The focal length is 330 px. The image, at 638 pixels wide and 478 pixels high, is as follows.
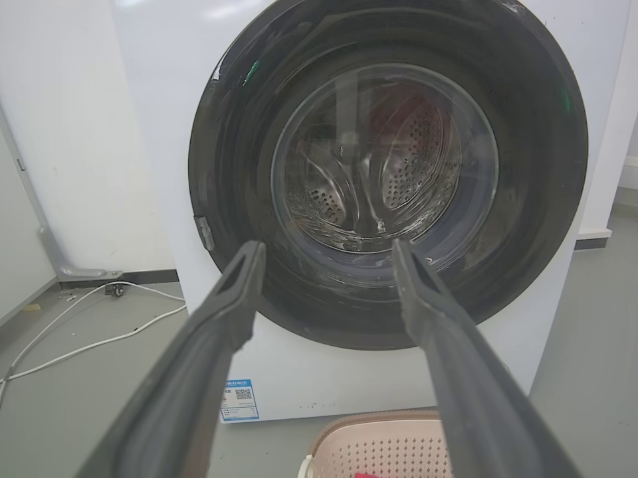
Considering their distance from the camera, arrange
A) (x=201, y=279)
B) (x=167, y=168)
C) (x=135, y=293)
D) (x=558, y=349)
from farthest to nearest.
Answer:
(x=135, y=293) → (x=558, y=349) → (x=201, y=279) → (x=167, y=168)

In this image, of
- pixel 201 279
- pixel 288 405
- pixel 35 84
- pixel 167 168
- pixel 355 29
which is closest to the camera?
pixel 355 29

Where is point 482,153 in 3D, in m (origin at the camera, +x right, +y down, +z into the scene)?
(0.225, -0.119, 0.435)

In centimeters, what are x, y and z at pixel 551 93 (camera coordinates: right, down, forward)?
(25.9, -16.3, 34.2)

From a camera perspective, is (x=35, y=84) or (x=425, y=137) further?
(x=35, y=84)

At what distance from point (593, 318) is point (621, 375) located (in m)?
0.20

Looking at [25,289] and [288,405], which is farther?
[25,289]

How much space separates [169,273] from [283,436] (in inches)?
29.62

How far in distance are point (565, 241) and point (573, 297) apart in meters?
0.61

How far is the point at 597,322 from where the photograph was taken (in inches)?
32.26

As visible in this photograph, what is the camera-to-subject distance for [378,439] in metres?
0.51

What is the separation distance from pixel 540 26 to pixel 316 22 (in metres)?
0.23

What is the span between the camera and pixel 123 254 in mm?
1144

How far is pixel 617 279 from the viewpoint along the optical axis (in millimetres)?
970

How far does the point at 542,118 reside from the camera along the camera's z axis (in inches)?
14.12

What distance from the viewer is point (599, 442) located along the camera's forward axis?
0.56 m

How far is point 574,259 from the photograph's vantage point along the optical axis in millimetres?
1093

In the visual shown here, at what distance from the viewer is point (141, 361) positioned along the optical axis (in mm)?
854

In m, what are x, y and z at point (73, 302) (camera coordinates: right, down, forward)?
(-0.831, 0.215, 1.132)

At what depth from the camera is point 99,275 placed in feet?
3.73

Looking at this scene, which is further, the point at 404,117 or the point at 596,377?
the point at 596,377

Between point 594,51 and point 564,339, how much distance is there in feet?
2.29

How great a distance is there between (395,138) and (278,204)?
19.1 centimetres
